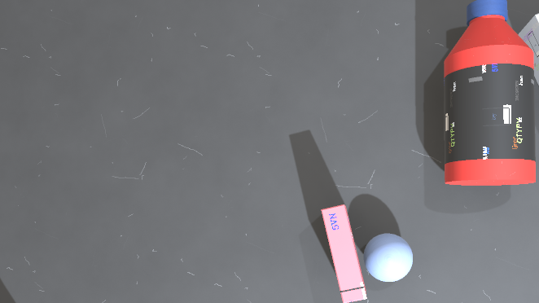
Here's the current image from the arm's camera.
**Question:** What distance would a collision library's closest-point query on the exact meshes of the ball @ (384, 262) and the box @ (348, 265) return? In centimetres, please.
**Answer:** 0.4 cm

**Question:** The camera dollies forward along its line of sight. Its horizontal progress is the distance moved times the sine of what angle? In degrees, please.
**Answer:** 13 deg

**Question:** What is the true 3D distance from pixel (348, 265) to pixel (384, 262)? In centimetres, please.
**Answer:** 3.3 cm

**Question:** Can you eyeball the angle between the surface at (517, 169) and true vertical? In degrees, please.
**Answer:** 68 deg

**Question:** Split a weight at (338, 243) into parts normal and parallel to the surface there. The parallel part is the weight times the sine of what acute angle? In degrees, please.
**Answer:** 0 deg

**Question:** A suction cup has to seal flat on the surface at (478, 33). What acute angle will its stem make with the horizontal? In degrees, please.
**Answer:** 46 deg

